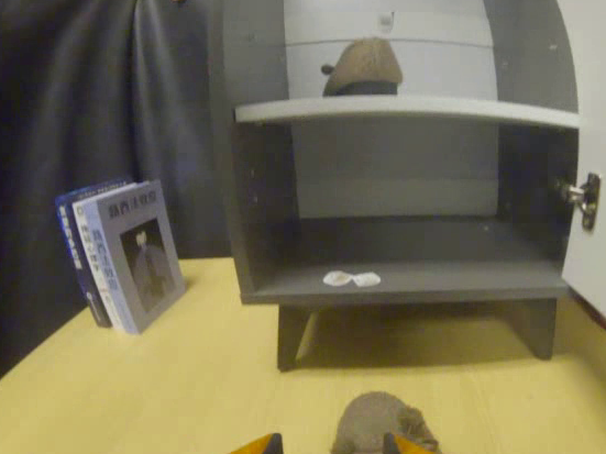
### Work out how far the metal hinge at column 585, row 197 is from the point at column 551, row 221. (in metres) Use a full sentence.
The metal hinge at column 585, row 197 and the point at column 551, row 221 are 0.142 metres apart.

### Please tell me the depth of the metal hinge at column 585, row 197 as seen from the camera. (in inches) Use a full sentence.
The metal hinge at column 585, row 197 sits 10.3 inches from the camera.

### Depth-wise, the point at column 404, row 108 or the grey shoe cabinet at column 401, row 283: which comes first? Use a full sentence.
Out of the point at column 404, row 108 and the grey shoe cabinet at column 401, row 283, closest to the camera is the point at column 404, row 108.

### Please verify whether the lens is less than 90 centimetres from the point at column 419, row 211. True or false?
true

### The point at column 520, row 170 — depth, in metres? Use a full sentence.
Along the camera's viewing axis, the point at column 520, row 170 is 0.490 metres out.

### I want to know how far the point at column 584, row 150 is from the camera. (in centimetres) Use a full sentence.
The depth of the point at column 584, row 150 is 26.5 centimetres.

